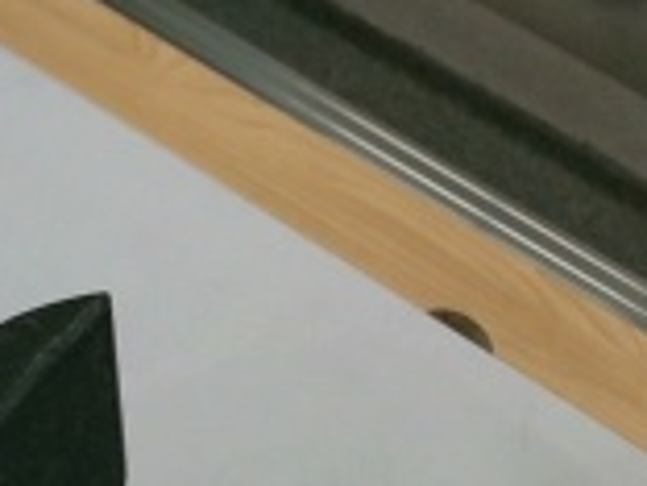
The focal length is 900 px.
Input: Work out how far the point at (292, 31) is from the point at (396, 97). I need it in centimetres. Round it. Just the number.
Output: 21
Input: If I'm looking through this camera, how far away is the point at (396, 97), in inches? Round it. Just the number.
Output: 59
